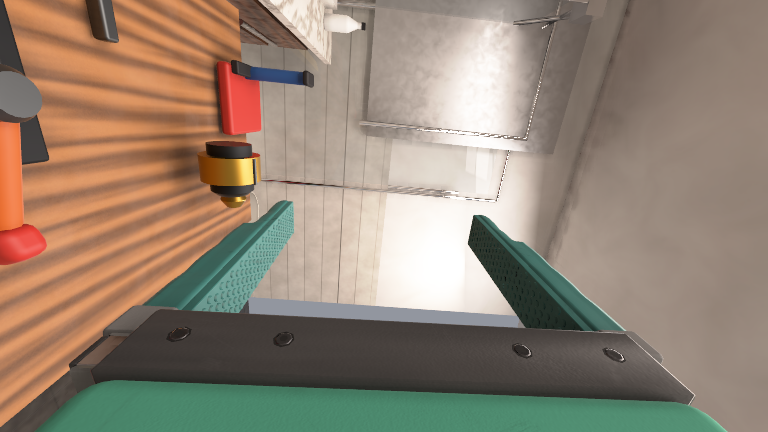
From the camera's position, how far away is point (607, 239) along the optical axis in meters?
1.875

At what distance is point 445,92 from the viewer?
1969 millimetres

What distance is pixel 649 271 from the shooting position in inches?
62.19

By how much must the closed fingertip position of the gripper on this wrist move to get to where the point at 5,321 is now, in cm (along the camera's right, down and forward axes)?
(-35.2, 9.3, 5.7)

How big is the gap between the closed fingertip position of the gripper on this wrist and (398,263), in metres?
2.320

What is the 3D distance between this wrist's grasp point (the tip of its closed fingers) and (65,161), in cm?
36.0

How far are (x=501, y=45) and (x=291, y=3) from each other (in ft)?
4.917

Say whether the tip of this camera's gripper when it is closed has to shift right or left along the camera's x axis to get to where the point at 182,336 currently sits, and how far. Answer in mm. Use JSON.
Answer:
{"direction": "left", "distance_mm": 46}

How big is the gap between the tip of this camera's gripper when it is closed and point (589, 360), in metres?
0.150

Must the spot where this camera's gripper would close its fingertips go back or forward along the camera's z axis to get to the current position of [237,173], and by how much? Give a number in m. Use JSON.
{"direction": "forward", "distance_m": 0.256}

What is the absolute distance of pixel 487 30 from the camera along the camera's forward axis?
1849 millimetres

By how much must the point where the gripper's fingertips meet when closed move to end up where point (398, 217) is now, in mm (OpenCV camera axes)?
(120, 7, 2137)

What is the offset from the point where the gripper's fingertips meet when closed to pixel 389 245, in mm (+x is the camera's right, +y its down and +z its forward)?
(47, 247, 2221)

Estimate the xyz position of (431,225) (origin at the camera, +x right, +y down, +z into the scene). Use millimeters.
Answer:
(396, 79, 2374)

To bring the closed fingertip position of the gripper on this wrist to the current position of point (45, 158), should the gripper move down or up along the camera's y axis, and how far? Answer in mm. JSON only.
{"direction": "up", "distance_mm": 58}

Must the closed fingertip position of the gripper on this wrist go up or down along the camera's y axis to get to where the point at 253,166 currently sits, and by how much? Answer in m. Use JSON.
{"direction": "up", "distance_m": 0.088}

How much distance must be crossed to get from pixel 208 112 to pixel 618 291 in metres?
2.263

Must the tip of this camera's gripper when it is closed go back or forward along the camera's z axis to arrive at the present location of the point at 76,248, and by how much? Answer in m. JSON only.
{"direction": "forward", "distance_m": 0.116}

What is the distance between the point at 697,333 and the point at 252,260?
2.010 metres

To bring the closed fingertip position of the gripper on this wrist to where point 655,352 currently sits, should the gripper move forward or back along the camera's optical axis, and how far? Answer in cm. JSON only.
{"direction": "back", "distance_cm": 12.1}
